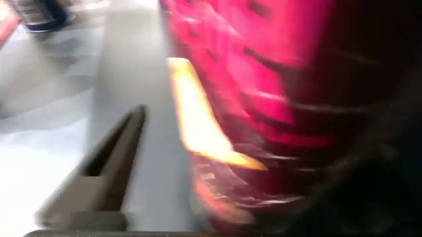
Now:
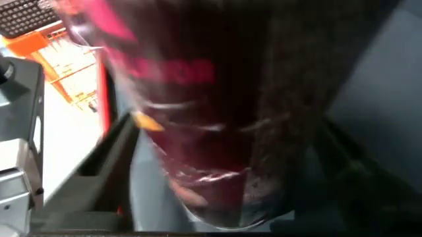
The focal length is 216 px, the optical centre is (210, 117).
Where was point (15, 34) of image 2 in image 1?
out of view
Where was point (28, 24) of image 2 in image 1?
out of view
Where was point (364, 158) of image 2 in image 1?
on the gripper
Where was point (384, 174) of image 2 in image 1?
on the gripper
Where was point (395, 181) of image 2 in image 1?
on the gripper
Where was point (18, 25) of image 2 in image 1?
out of view
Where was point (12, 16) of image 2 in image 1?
out of view
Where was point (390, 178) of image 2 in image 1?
on the gripper
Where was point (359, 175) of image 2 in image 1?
on the gripper
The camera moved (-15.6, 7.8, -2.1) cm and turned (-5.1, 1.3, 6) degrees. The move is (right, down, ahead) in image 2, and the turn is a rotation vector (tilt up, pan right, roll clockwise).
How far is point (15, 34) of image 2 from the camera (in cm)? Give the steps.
Match in image 1: out of view, so can't triangulate
Estimated depth: about 51.6 cm
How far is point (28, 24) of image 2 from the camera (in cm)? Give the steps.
Match in image 1: out of view, so can't triangulate
Estimated depth: about 51.1 cm
